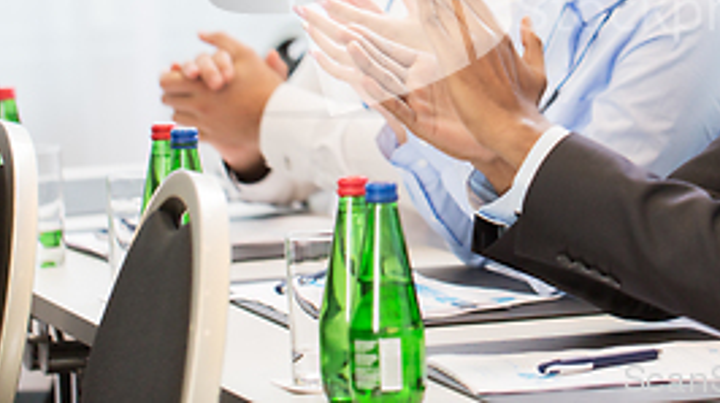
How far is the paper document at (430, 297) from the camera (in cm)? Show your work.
Edge pixels: (231, 295), (558, 299)
Physical size parallel to the image plane ≈ 36.4 cm
Size in the image = sqrt((558 - 231)^2 + (299 - 295)^2) = 327 px
Focal length ≈ 3590 px
Depth = focal length * physical size / size in the image = 3590 * 36.4 / 327 = 399.6 cm
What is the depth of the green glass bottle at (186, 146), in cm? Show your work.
Edge pixels: (186, 126), (186, 170)
Physical size parallel to the image plane ≈ 4.7 cm
Size in the image = 170 - 126 = 44 px
Depth = focal length * physical size / size in the image = 3590 * 4.7 / 44 = 383.5 cm
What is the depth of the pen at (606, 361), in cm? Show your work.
Edge pixels: (536, 369), (660, 353)
Physical size parallel to the image plane ≈ 12.8 cm
Size in the image = sqrt((660 - 536)^2 + (369 - 353)^2) = 125 px
Depth = focal length * physical size / size in the image = 3590 * 12.8 / 125 = 367.6 cm
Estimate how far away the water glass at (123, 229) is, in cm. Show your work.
Edge pixels: (112, 173), (112, 279)
Physical size parallel to the image plane ≈ 12.1 cm
Size in the image = 279 - 173 = 106 px
Depth = focal length * physical size / size in the image = 3590 * 12.1 / 106 = 409.8 cm
